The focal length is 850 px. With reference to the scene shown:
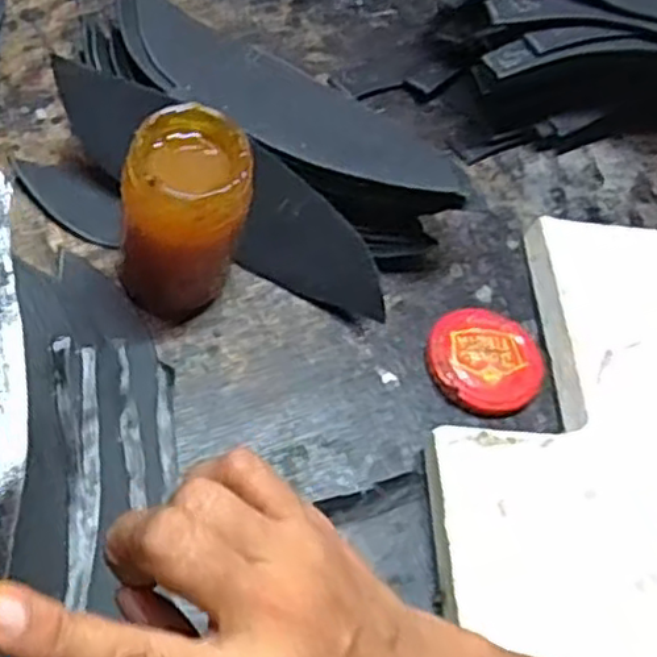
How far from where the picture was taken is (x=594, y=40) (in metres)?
0.51

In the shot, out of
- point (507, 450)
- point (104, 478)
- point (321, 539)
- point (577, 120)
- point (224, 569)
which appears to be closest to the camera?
point (224, 569)

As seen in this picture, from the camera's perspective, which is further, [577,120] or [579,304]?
[577,120]

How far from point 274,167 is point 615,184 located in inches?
9.41

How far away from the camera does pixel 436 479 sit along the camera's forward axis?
422mm

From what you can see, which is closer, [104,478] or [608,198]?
[104,478]

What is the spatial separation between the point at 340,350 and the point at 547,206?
0.576 feet

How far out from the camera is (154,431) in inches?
16.10

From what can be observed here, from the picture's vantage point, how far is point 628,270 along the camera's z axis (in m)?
0.51

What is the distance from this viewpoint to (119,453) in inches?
15.46

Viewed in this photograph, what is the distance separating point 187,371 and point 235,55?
0.616 ft

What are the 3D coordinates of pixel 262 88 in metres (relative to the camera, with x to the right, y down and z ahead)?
(-0.038, -0.135, 0.468)

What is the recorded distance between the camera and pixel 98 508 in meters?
0.38

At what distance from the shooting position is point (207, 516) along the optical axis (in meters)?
0.26

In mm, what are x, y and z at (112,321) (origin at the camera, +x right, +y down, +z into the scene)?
(-112, -3, 425)

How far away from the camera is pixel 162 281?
0.43 m

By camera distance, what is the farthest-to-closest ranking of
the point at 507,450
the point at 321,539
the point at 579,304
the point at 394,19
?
the point at 394,19 > the point at 579,304 > the point at 507,450 > the point at 321,539

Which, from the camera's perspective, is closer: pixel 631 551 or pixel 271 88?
pixel 631 551

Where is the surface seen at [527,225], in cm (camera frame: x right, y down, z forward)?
(11.8, -6.4, 53.9)

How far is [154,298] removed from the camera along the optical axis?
1.442 ft

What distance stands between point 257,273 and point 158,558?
25.2 cm

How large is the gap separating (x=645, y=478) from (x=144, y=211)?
0.27 metres

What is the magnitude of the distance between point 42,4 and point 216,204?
0.28 metres
